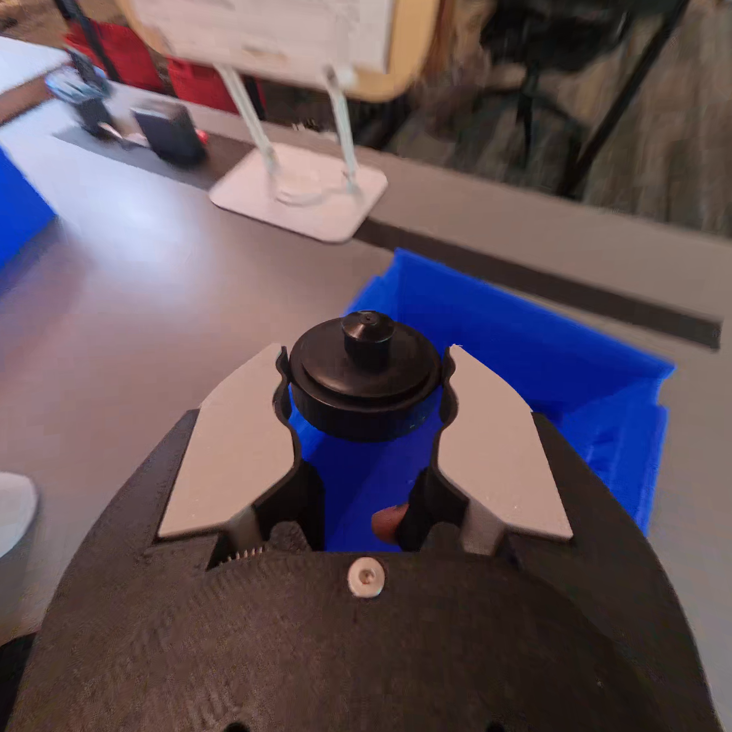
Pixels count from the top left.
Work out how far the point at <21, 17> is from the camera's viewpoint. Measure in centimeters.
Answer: around 265.0 centimeters
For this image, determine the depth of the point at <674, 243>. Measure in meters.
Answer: around 0.395 meters
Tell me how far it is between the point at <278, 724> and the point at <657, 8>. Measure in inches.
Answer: around 66.4 inches
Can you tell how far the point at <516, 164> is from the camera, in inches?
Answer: around 63.8 inches
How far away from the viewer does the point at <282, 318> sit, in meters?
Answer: around 0.352 meters
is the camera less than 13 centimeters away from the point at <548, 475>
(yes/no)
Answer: yes
